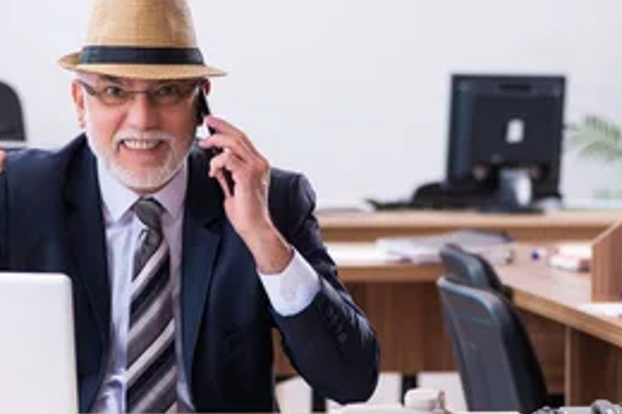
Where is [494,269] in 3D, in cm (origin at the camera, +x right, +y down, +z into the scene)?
(45, 15, 537)

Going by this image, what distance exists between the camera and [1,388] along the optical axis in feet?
9.19

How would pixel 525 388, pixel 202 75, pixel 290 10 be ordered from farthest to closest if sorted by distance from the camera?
pixel 290 10 > pixel 525 388 > pixel 202 75

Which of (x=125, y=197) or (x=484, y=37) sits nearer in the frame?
(x=125, y=197)

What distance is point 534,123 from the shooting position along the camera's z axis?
304 inches

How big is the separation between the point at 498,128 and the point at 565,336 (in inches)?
103

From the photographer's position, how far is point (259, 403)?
3.53 meters

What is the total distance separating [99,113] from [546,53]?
6.25 metres

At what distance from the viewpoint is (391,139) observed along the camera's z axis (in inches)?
373

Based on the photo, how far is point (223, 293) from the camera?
3.46 meters

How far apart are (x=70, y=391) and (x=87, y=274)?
69cm

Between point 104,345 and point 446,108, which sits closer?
point 104,345

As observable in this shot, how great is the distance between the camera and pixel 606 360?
4898mm

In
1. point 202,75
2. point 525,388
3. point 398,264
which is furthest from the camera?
point 398,264

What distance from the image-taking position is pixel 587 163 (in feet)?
31.5

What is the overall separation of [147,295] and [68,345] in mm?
690

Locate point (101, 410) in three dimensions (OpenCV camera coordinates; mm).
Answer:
(-332, 322, 3438)

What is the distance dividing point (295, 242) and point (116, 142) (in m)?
0.35

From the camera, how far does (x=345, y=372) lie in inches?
135

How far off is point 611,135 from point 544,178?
183 centimetres

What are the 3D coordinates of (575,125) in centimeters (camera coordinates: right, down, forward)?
(115, -35, 945)

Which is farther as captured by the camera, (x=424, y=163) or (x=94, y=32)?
(x=424, y=163)

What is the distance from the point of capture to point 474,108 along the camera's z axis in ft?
25.3
